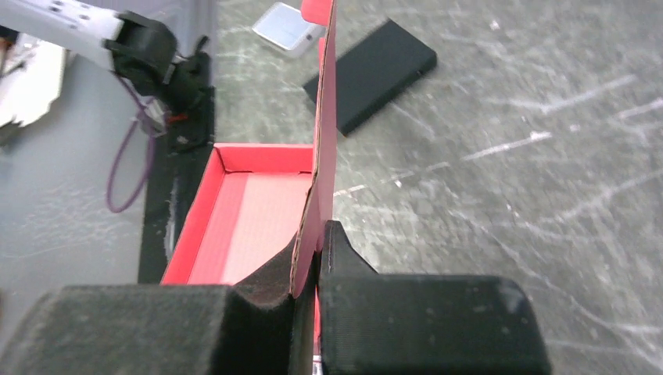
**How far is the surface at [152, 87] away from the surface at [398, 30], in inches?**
13.9

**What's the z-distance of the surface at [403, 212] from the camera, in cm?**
39.1

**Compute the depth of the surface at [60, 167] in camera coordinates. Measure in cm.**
61.6

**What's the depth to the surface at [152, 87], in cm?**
47.8

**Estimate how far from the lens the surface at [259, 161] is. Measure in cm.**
23.7

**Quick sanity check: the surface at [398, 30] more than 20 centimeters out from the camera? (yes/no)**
yes

